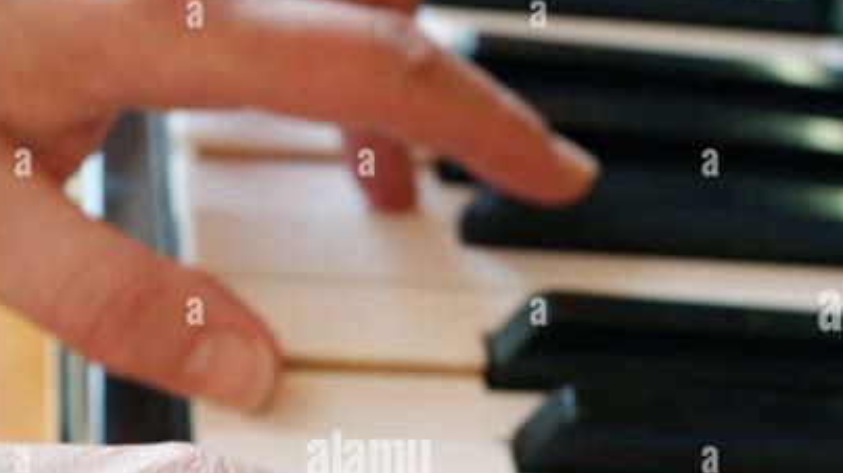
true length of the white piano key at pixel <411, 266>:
13 cm
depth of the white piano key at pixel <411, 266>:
58 cm
